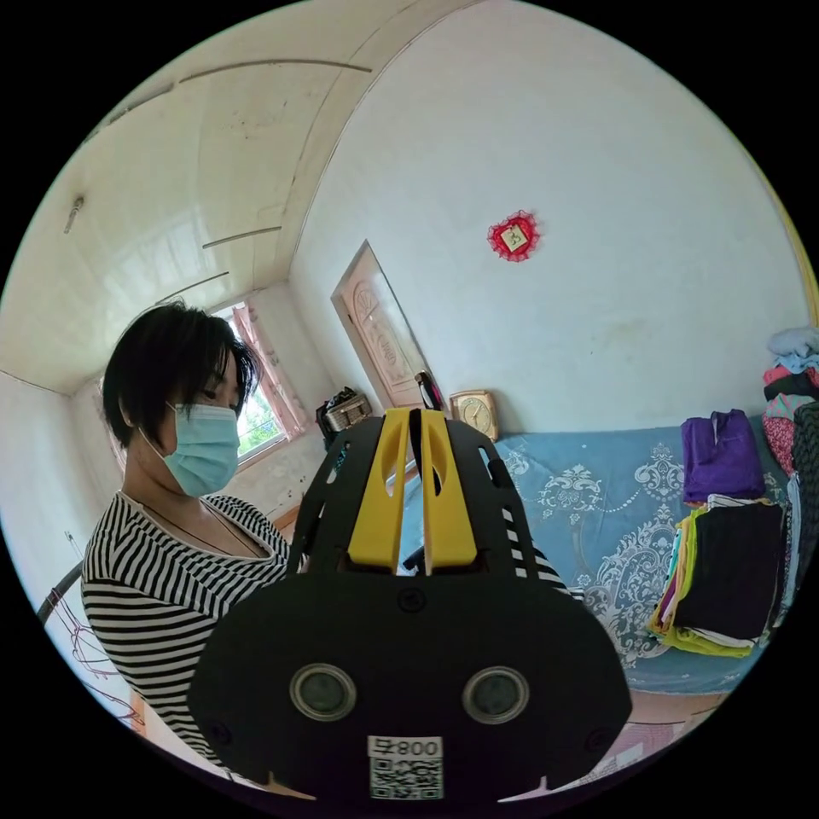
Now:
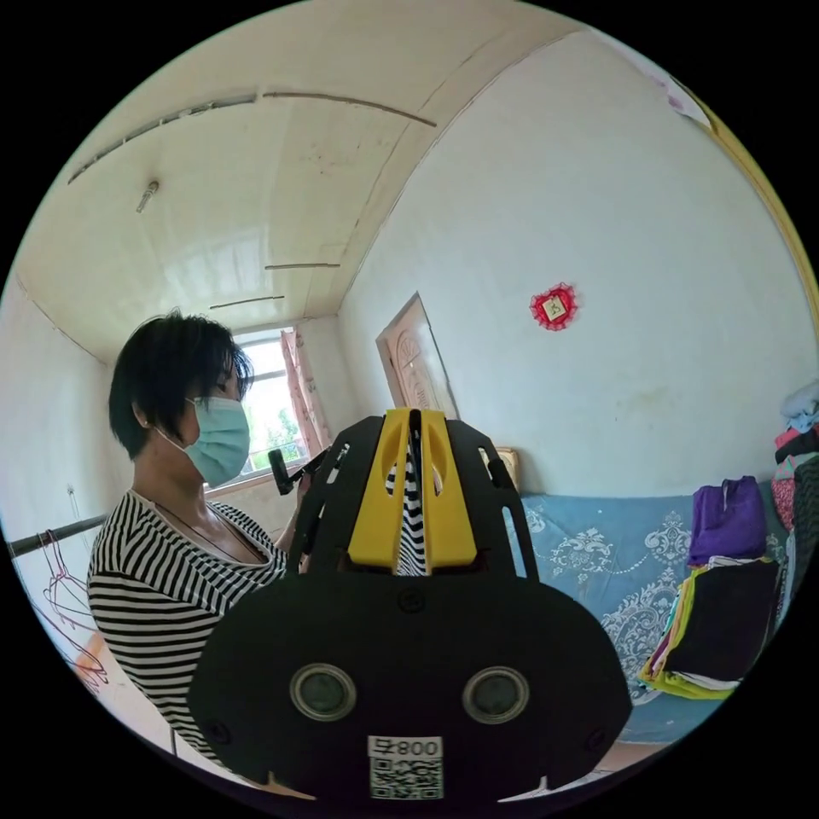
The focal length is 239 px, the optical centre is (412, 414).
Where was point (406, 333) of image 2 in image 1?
[361, 285]
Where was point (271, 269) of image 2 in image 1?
[210, 246]
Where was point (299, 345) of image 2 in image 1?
[254, 319]
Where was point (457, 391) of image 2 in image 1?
[421, 338]
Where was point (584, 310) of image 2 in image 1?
[547, 238]
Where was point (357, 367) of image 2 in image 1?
[317, 330]
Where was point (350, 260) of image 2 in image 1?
[291, 219]
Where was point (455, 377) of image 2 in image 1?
[418, 323]
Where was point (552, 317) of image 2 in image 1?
[513, 248]
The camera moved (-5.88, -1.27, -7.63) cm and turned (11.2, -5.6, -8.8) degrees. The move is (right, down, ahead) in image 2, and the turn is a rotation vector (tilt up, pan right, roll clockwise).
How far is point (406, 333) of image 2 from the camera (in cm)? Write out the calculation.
Match in image 1: (361, 285)
Lens distortion: too large to triangulate
Depth by eye ≈ 252.1 cm
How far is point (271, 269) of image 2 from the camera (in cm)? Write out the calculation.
Match in image 1: (210, 246)
Lens distortion: too large to triangulate
Depth by eye ≈ 227.7 cm
